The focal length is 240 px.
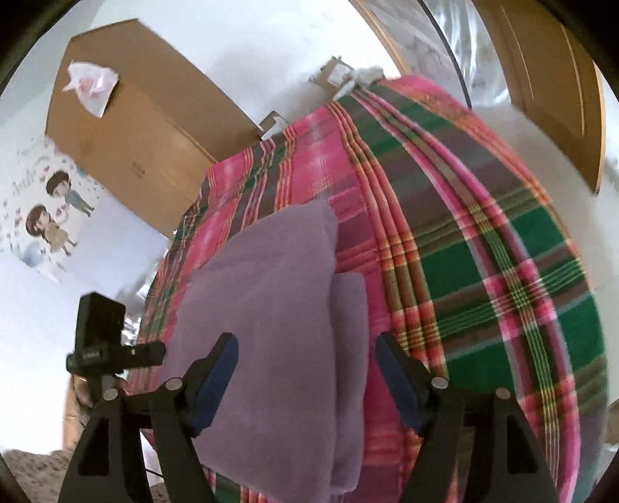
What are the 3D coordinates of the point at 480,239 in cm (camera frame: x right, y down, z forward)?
(12.6, -2.3, 13.9)

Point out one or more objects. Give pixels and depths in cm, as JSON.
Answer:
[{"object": "tall wooden wardrobe", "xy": [132, 128], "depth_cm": 77.9}, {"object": "plaid spread", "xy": [484, 271], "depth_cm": 12.7}]

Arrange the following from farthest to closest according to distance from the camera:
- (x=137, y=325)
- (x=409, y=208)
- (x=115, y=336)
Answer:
(x=137, y=325), (x=115, y=336), (x=409, y=208)

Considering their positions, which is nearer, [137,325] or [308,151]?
[308,151]

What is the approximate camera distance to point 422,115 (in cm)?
26.2

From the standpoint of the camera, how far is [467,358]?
0.11 metres

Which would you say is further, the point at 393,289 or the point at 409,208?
the point at 409,208

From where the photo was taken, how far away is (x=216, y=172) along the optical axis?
2.154 ft

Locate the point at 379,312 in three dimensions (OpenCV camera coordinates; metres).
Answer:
(0.052, 0.029, 0.164)

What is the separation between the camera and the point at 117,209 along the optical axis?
1203 mm

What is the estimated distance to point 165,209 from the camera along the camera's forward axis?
1266 mm

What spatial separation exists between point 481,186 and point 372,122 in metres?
0.25

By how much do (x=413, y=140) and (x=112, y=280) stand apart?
1.63 m

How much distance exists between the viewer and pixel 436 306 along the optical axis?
5.47 inches

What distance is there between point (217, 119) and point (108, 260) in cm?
108.4

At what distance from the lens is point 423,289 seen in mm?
151

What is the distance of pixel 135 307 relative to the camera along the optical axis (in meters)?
1.24

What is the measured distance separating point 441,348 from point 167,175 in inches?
53.36
